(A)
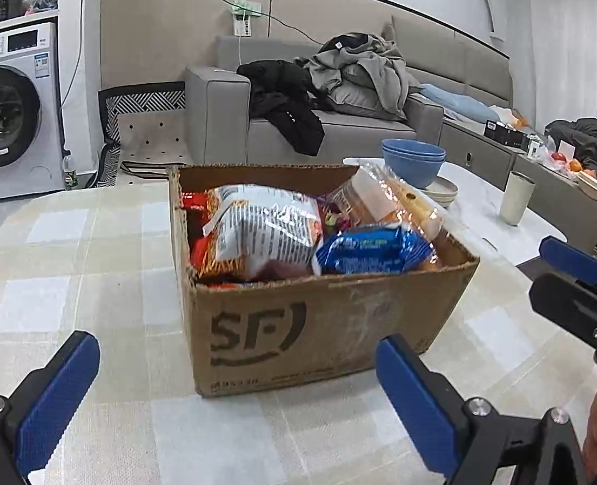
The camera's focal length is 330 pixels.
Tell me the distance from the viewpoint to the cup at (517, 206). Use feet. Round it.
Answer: 3 feet
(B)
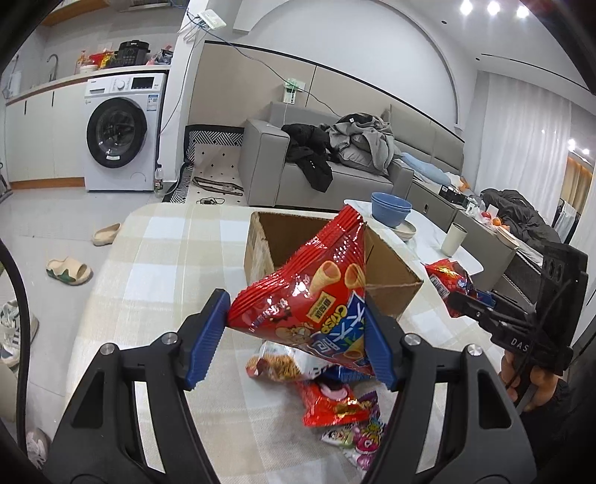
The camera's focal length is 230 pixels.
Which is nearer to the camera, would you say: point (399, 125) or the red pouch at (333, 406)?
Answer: the red pouch at (333, 406)
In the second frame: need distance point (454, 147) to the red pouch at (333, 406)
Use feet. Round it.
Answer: 16 feet
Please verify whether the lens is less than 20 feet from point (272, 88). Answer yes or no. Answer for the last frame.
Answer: yes
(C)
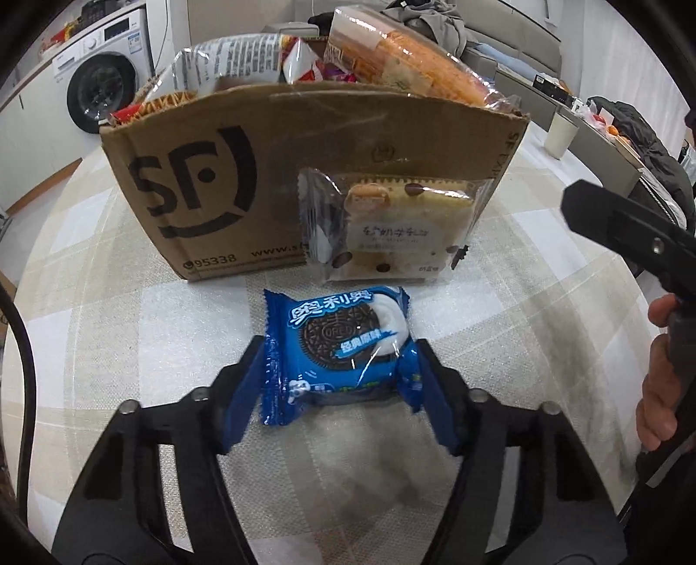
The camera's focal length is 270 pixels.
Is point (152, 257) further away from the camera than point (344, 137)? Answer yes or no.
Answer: yes
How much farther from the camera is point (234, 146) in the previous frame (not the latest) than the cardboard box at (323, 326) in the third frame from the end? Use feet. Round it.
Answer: 8 feet
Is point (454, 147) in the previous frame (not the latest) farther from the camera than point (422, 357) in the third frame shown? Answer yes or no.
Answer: yes
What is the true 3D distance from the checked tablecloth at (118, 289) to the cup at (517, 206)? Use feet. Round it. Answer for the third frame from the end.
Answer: 4 feet
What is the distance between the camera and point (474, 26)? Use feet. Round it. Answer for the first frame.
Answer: 10 feet
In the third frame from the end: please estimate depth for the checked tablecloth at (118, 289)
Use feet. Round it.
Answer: 1 foot
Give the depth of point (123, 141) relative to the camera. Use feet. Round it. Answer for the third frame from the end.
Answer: 8 feet
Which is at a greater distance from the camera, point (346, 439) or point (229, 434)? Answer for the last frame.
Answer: point (346, 439)
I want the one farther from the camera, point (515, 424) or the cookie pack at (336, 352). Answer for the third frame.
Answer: the cookie pack at (336, 352)
